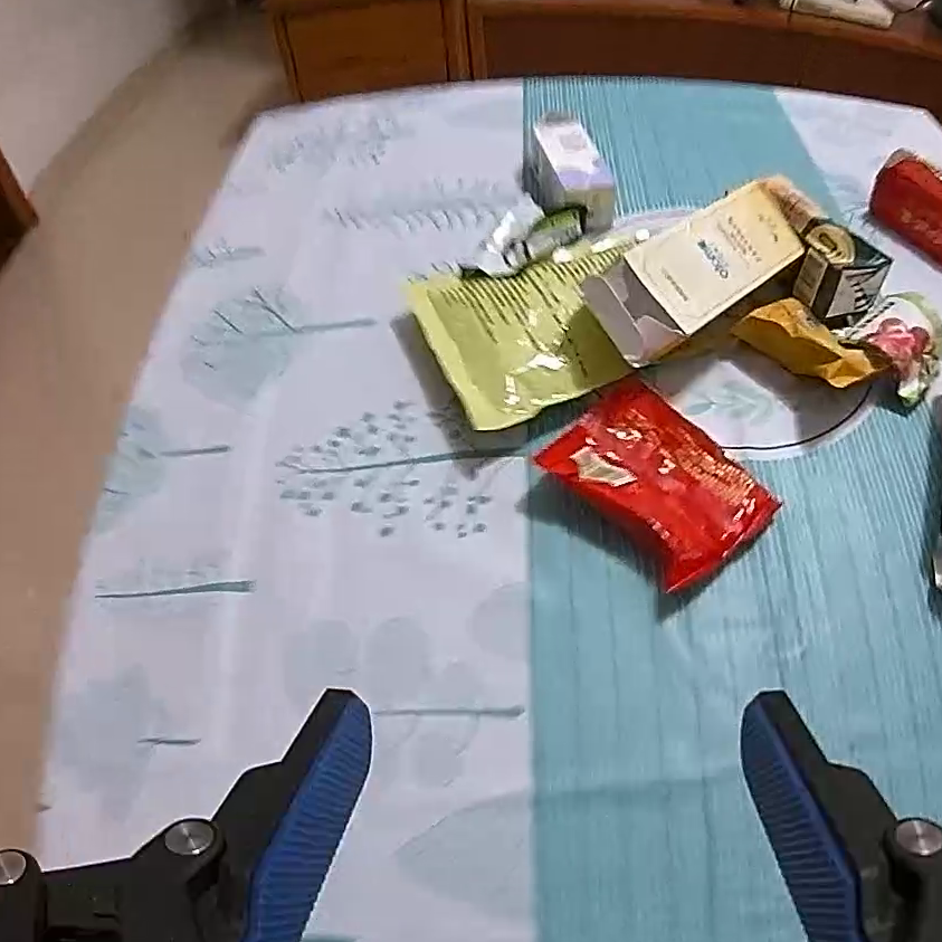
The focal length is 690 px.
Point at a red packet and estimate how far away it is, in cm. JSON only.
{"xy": [629, 454], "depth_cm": 33.7}
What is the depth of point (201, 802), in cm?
26.3
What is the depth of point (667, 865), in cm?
25.5
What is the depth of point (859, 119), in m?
0.531
